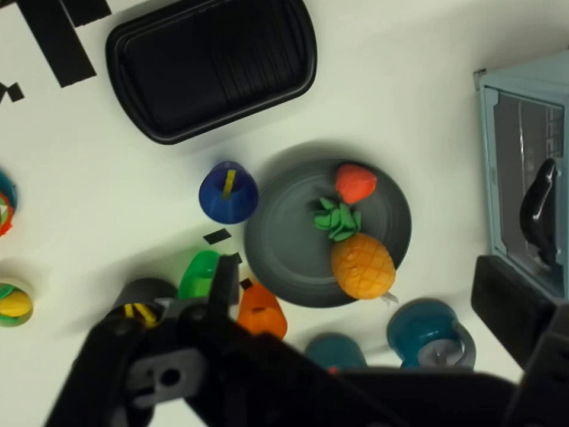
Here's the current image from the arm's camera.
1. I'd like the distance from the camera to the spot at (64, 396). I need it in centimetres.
8.5 centimetres.
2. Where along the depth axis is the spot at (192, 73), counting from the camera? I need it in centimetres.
56.9 centimetres.
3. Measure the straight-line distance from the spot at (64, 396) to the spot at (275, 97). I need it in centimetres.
52.2 centimetres.
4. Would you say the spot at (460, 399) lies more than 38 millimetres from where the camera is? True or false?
True.
